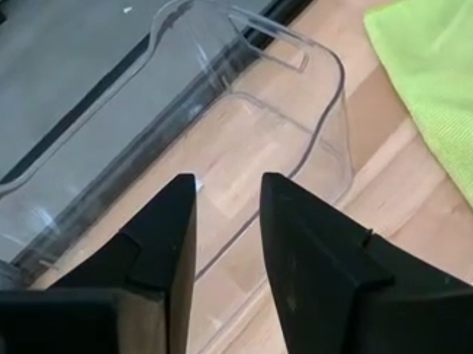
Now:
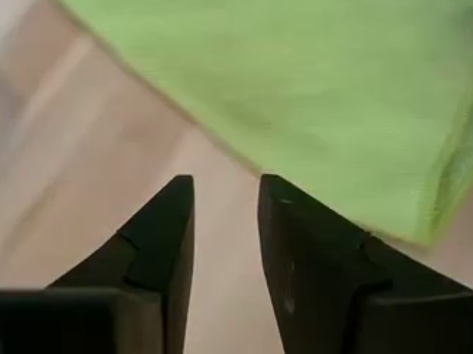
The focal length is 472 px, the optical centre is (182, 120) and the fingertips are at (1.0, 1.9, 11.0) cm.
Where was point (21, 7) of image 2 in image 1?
[361, 74]
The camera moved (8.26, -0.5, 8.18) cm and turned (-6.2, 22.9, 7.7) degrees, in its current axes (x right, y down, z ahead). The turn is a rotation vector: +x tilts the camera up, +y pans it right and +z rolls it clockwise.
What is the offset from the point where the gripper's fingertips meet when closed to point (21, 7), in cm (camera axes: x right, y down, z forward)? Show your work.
Same point in image 1: (361, 74)
Lens distortion: small
With the camera's turn undone = (361, 74) rotated by (6.2, -22.9, -7.7) degrees = (155, 15)
Disparity in x = 155 − 21 = 134 px
Pixels from centre = 155 − 182 = -27 px
Depth = (focal length × move right − pixels from centre × move ahead) ÷ disparity = (472 × 8.26 − (-27) × 8.18) ÷ 134 = (3898.72 − (-220.86)) ÷ 134 = 4119.58 ÷ 134 = 30.7 cm
Right of the camera = (x − centre x) × depth ÷ focal length = (21 − 182) × 30.7 ÷ 472 = -10.5 cm
Down from the camera = (y − centre y) × depth ÷ focal length = (7 − 120) × 30.7 ÷ 472 = -7.3 cm
Offset = (right, down, depth) − fingertips = (-10.5, -7.3, 30.7) − (1.0, 1.9, 11.0) = (-11.5, -9.2, 19.7) cm
Between the fingers? no
